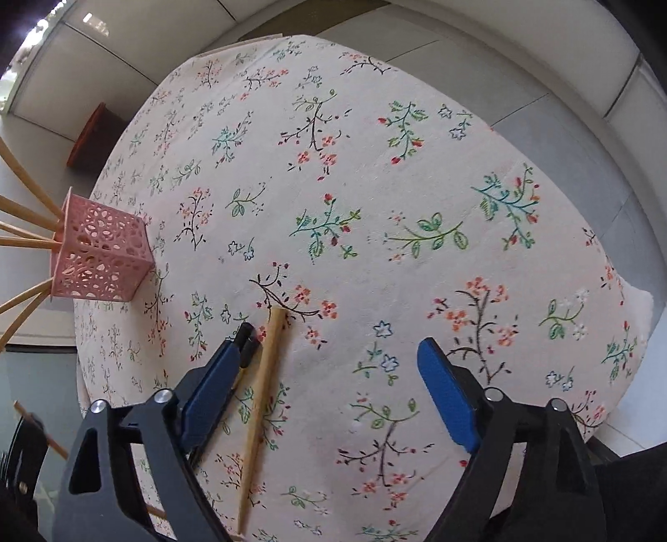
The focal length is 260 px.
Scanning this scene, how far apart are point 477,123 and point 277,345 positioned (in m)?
0.192

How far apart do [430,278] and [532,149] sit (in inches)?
17.98

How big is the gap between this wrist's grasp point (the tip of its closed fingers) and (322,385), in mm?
29

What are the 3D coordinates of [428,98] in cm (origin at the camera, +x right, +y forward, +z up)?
(6.9, 13.8, 12.3)

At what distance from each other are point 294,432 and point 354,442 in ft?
0.128

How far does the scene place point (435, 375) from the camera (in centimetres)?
9.0

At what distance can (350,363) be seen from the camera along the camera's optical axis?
0.446ft

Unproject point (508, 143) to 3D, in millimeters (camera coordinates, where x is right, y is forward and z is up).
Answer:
(114, 118, 84)

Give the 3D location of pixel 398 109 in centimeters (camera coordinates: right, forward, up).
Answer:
(4.8, 14.4, 11.4)

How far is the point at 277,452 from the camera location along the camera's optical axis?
14.3 cm

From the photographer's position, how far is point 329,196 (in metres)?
0.152

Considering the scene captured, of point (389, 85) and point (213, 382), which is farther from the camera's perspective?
point (389, 85)

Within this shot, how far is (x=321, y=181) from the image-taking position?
6.13 inches

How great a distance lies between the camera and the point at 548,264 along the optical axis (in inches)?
4.10

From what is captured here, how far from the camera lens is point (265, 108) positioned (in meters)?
0.183

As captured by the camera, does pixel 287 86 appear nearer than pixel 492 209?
No

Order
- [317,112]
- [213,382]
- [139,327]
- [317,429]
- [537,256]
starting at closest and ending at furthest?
[213,382] < [537,256] < [317,429] < [317,112] < [139,327]

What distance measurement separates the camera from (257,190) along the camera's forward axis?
0.564ft

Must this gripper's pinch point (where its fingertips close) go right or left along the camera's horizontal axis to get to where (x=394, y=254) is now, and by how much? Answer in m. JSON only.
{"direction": "right", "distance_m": 0.034}

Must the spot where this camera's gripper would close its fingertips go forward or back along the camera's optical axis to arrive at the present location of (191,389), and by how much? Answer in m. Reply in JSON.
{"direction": "back", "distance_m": 0.058}

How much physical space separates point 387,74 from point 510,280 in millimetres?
170

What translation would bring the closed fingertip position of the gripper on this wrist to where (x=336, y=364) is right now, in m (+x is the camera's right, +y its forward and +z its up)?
(0.003, 0.009, -0.013)

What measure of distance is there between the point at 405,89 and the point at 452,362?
18.1cm

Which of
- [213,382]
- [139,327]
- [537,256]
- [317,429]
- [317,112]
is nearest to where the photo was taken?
[213,382]

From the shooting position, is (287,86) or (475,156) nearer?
(475,156)

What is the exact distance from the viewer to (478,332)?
115 mm

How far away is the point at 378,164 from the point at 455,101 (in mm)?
80
